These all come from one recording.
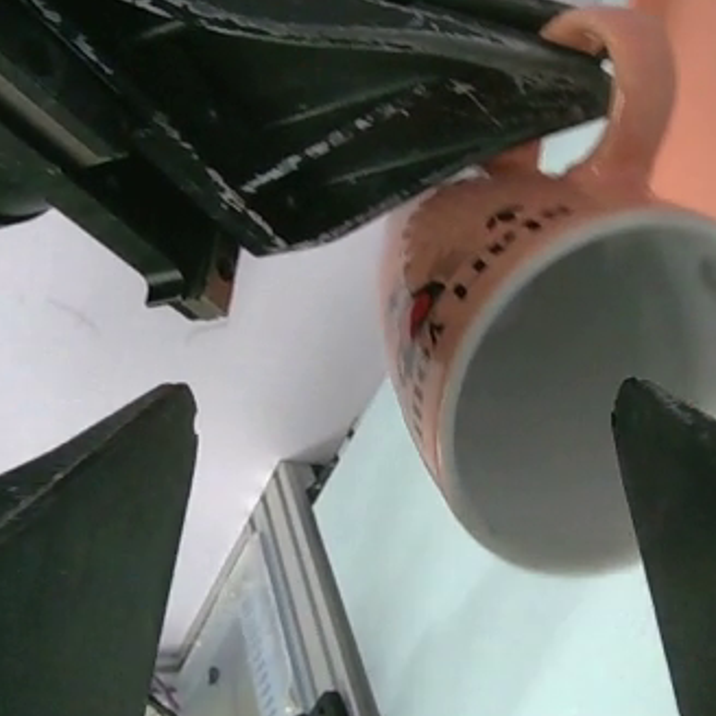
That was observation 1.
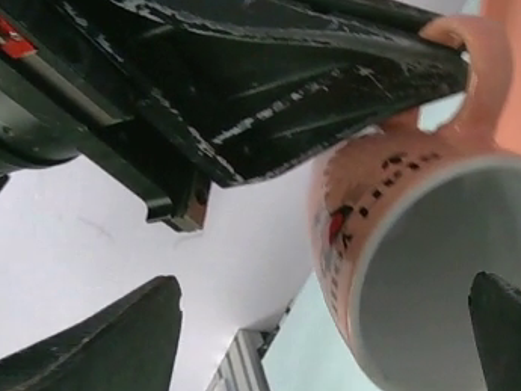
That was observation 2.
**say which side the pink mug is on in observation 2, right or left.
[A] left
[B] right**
B

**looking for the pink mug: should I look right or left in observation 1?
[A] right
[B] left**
A

